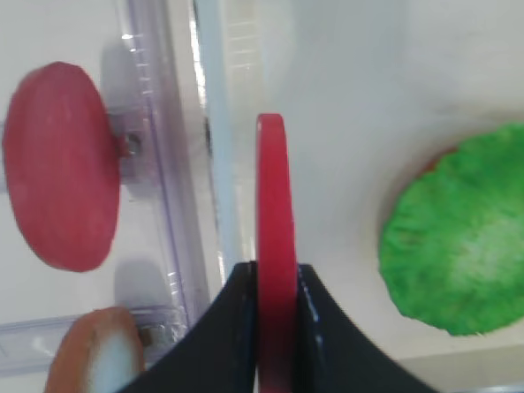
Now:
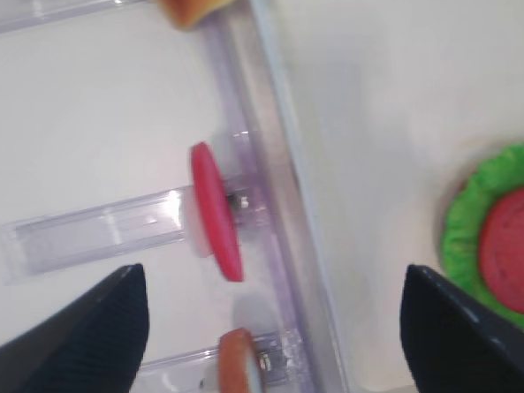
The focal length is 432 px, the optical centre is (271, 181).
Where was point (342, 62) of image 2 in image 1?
out of view
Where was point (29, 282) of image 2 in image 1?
out of view
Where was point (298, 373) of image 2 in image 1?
hidden
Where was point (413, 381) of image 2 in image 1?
hidden
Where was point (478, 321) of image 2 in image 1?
on the gripper
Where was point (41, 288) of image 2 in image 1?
out of view
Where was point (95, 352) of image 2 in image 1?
on the gripper
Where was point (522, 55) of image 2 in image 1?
out of view
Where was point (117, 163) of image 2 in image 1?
out of view
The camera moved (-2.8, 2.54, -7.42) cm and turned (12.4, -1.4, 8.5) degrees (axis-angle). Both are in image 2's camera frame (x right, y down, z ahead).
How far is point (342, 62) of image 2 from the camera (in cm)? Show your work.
Match in image 1: out of view, so can't triangulate
Depth by eye ≈ 27.2 cm
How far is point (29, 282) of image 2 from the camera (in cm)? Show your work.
Match in image 1: out of view, so can't triangulate
Depth by eye ≈ 28.5 cm
